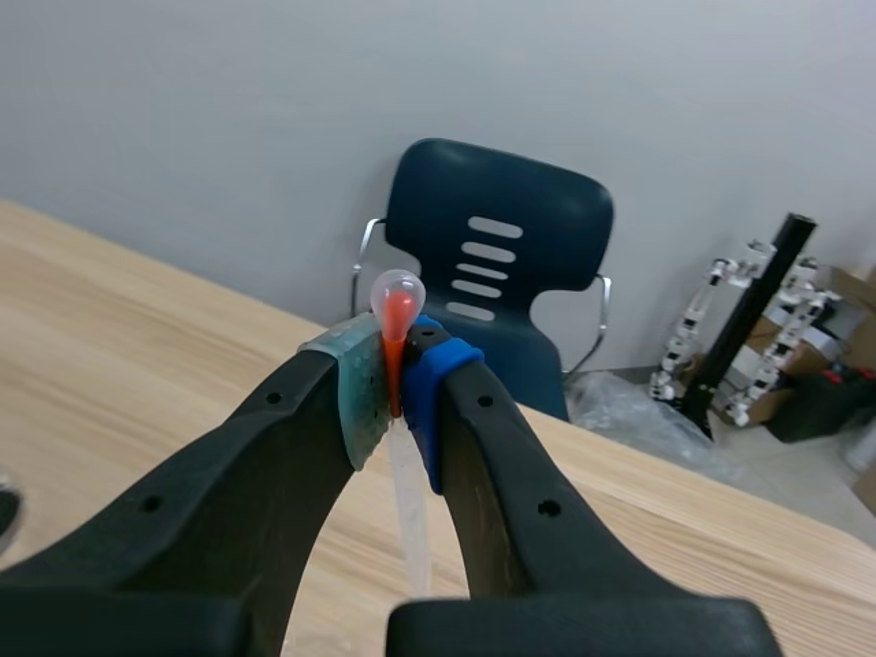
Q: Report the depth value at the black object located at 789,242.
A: About 143.7 cm from the camera.
